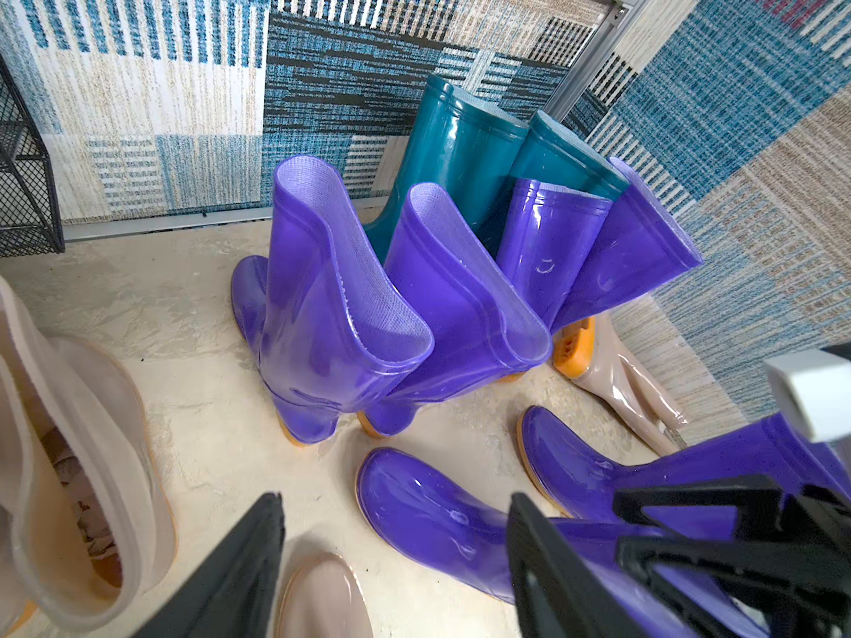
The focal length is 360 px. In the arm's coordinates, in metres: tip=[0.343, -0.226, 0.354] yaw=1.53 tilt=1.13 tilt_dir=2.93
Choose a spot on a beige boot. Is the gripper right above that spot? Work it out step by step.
Beige boot: at (75, 388)
Going straight down, the gripper lands at: (280, 566)
Offset right in the image ≈ -0.115 m
Offset up in the image ≈ 0.047 m
Image right, in the arm's axes = (cos(yaw), sin(yaw)) = (cos(1.53), sin(1.53)) = (0.041, 0.999)
Image up, in the arm's axes = (-sin(yaw), cos(yaw)) = (-0.999, 0.041)
Move = offset right × image right + offset up × image up = -0.115 × (0.041, 0.999) + 0.047 × (-0.999, 0.041) = (-0.052, -0.113) m
Target = tip + move = (0.343, -0.226) + (-0.052, -0.113) = (0.291, -0.339) m
Length of the move = √((-0.052)² + (-0.113)²) = 0.124 m
Lined up (within 0.02 m)? 0.124 ≥ 0.02, so no
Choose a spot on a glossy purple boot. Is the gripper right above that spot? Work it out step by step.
Glossy purple boot: at (334, 346)
Going straight down, the gripper lands at: (280, 566)
Offset right in the image ≈ -0.008 m (as if seen from straight overhead; perspective puts the point's pixel right of the landing spot)
Offset up in the image ≈ 0.097 m
Image right, in the arm's axes = (cos(yaw), sin(yaw)) = (cos(1.53), sin(1.53)) = (0.041, 0.999)
Image up, in the arm's axes = (-sin(yaw), cos(yaw)) = (-0.999, 0.041)
Move = offset right × image right + offset up × image up = -0.008 × (0.041, 0.999) + 0.097 × (-0.999, 0.041) = (-0.097, -0.004) m
Target = tip + move = (0.343, -0.226) + (-0.097, -0.004) = (0.246, -0.230) m
Length of the move = √((-0.097)² + (-0.004)²) = 0.097 m
Lined up (within 0.02 m)? 0.097 ≥ 0.02, so no
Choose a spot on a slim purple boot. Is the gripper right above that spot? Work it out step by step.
Slim purple boot: at (554, 218)
Going straight down, the gripper lands at: (280, 566)
Offset right in the image ≈ 0.244 m
Offset up in the image ≈ 0.328 m
Image right, in the arm's axes = (cos(yaw), sin(yaw)) = (cos(1.53), sin(1.53)) = (0.041, 0.999)
Image up, in the arm's axes = (-sin(yaw), cos(yaw)) = (-0.999, 0.041)
Move = offset right × image right + offset up × image up = 0.244 × (0.041, 0.999) + 0.328 × (-0.999, 0.041) = (-0.318, 0.257) m
Target = tip + move = (0.343, -0.226) + (-0.318, 0.257) = (0.025, 0.031) m
Length of the move = √((-0.318)² + 0.257²) = 0.409 m
Lined up (within 0.02 m)? 0.409 ≥ 0.02, so no
